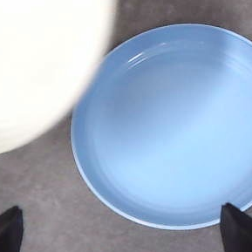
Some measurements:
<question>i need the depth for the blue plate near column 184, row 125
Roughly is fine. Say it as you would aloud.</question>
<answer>thirty-seven centimetres</answer>
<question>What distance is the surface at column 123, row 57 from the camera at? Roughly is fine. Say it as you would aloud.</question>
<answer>forty centimetres</answer>
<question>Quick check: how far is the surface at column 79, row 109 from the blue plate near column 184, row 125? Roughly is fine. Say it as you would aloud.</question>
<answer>ten centimetres</answer>
